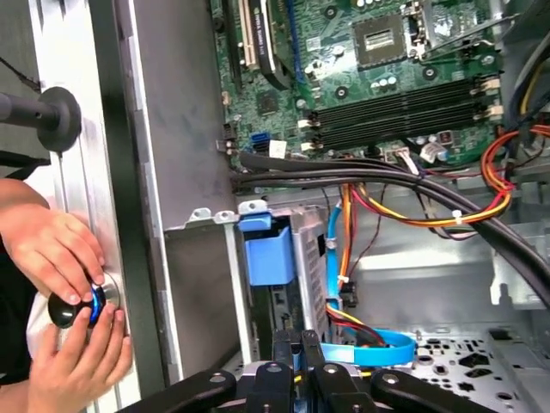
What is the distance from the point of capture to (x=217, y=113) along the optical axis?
0.342 metres

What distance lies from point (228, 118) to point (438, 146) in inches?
7.85

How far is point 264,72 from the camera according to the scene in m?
0.263

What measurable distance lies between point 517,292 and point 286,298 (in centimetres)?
17.0

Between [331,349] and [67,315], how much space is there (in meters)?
0.355

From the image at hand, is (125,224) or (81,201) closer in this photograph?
(125,224)

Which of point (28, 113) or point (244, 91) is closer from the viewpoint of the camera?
point (244, 91)

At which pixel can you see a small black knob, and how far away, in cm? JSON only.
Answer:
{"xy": [67, 310], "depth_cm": 38.8}

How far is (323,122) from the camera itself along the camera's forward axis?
0.310 m

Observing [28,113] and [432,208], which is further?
[28,113]

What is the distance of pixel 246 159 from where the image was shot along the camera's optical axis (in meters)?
0.278

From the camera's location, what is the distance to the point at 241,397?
4.05 inches

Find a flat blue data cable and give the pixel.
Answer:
(379,352)

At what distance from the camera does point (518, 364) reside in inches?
9.58

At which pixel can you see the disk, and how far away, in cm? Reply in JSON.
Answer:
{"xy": [269, 258], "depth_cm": 18.9}

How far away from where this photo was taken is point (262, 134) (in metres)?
0.328

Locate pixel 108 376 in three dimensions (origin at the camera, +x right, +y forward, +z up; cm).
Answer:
(-20.2, 40.8, -20.1)

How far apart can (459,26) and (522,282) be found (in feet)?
0.675

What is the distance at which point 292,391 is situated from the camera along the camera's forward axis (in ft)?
0.333

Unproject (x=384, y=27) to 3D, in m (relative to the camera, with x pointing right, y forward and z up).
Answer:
(0.095, 0.294, 0.160)
